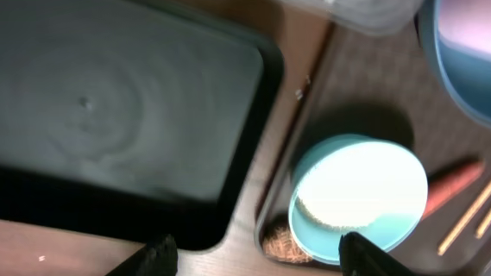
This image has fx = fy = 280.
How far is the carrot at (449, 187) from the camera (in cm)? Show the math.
Actual size ≈ 2.2 cm
Edge pixels: (441, 177), (455, 195)
Size in the image = √((455 − 441)² + (195 − 177)²) = 23 px
Distance from the camera = focal length × actual size ÷ size in the image = 280 × 2.2 ÷ 23 = 26.8 cm
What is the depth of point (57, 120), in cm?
22.1
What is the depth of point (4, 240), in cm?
26.3
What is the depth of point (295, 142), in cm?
25.3
